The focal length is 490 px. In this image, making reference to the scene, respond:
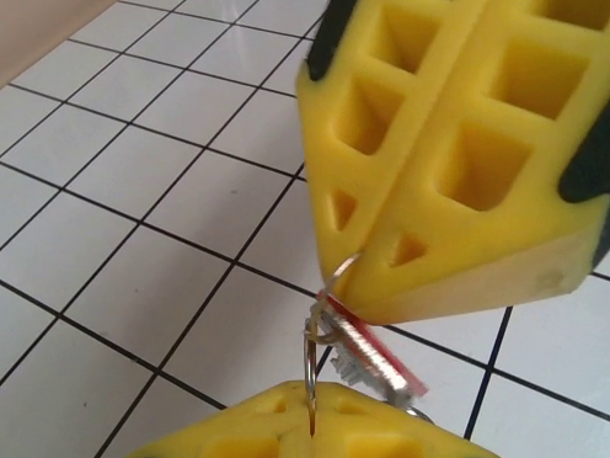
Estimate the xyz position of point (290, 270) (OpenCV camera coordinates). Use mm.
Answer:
(-11, 32, 376)

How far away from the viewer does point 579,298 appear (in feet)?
1.102

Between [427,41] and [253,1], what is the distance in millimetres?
629

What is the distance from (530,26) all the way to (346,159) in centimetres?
3.0

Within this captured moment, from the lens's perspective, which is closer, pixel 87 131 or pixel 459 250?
pixel 459 250

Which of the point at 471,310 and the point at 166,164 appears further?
the point at 166,164

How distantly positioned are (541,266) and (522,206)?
0.011 meters

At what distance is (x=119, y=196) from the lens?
444 mm

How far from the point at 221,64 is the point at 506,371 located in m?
0.433

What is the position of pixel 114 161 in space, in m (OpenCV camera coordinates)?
(-0.186, -0.066, 0.474)

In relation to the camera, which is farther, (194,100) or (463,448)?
(194,100)

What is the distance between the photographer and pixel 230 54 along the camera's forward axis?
566 mm

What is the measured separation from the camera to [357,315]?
0.079m

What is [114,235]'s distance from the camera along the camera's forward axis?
1.366 feet

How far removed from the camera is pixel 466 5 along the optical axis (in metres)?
0.065

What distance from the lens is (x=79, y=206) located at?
44.3 cm

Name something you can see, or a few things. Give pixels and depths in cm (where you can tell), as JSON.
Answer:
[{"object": "red-headed key", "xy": [372, 355], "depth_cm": 8.5}, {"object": "keyring", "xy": [312, 363]}]

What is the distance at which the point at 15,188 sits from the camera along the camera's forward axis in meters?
0.466
